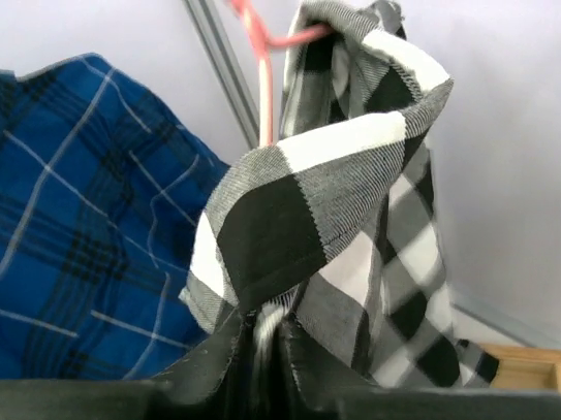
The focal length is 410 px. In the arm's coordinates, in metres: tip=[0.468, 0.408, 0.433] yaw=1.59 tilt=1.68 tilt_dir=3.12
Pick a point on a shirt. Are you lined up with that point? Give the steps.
Shirt: at (317, 229)
Going straight down, the gripper lands at: (262, 305)
Error right in the picture: about 0.028 m
Error up in the picture: about 0.000 m
Picture right, in the arm's axes = (cos(yaw), sin(yaw)) = (cos(1.59), sin(1.59)) = (-0.019, 1.000)
Picture up, in the arm's axes = (-sin(yaw), cos(yaw)) = (-1.000, -0.019)
Move = error right * picture right + error up * picture up = 0.028 * (-0.019, 1.000) + 0.000 * (-1.000, -0.019) = (-0.001, 0.028) m
New position = tip + move = (0.468, 0.408) + (-0.001, 0.028) = (0.467, 0.436) m
Distance to move = sqrt((-0.001)^2 + 0.028^2) = 0.028 m
Lined up (within 0.02 m)? 0.028 >= 0.02, so no
